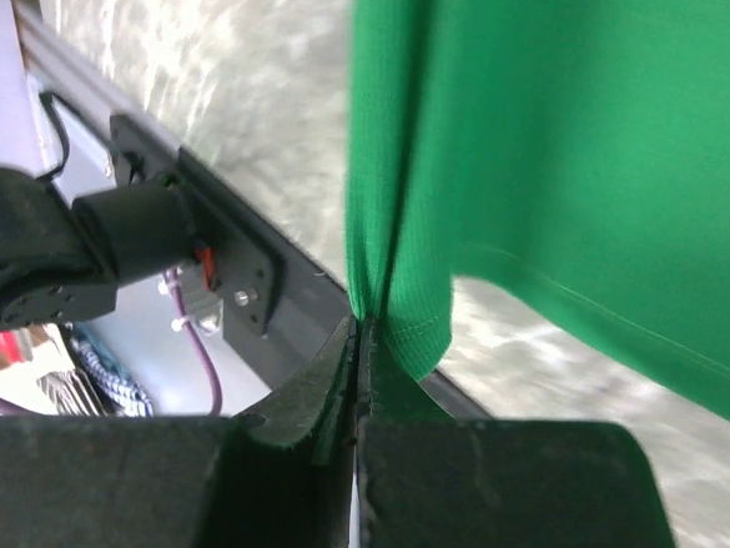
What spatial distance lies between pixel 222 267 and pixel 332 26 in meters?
0.180

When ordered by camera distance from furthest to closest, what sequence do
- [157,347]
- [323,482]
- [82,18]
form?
[157,347] > [82,18] > [323,482]

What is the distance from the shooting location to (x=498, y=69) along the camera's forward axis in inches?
5.92

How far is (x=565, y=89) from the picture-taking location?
144 mm

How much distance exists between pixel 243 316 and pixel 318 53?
185mm

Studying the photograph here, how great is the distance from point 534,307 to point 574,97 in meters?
0.074

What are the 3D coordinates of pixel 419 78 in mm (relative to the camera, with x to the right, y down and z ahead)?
(16, -58, 144)

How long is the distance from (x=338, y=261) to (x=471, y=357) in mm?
86

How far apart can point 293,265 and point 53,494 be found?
0.256 meters

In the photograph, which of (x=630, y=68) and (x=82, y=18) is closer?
(x=630, y=68)

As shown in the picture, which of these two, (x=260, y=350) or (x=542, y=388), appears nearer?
(x=542, y=388)

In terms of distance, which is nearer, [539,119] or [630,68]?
[630,68]

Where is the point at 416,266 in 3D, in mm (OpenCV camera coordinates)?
(16, -2, 153)

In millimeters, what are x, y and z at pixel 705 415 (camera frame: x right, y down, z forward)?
(110, 46, 154)

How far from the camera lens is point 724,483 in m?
0.158

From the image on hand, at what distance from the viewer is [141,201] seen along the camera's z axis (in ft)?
1.018

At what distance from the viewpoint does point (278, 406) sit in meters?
0.082

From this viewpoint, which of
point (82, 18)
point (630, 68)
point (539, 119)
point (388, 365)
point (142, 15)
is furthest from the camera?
point (82, 18)

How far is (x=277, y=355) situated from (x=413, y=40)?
0.788 ft

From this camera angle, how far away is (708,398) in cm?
14.9

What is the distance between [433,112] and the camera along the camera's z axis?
0.147 metres

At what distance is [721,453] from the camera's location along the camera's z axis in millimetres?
155

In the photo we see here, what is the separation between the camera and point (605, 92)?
0.451 ft
